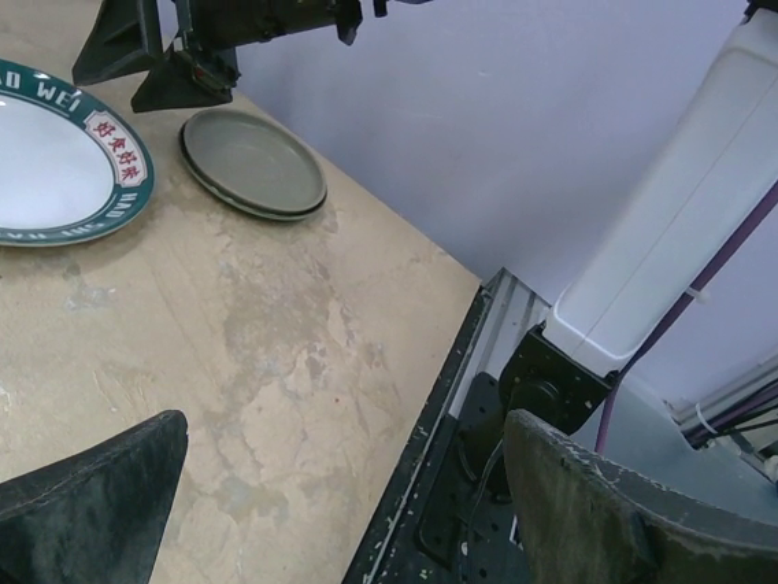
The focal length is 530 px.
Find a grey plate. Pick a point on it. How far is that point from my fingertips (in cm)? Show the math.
Where the fingertips would meet: pixel (344, 423), depth ≈ 14.8 cm
Grey plate: pixel (244, 158), depth ≈ 52.0 cm
Forward = object depth − fingertip depth = 52.0 − 14.8 = 37.2 cm
Right of the fingertips ≈ -11.9 cm
Down from the fingertips ≈ -19.6 cm
Straight-line distance = √(forward² + right² + down²) = √(37.2² + (-11.9)² + (-19.6)²) = 43.7 cm
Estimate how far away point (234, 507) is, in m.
0.326
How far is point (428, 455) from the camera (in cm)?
42.8
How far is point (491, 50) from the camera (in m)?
0.540
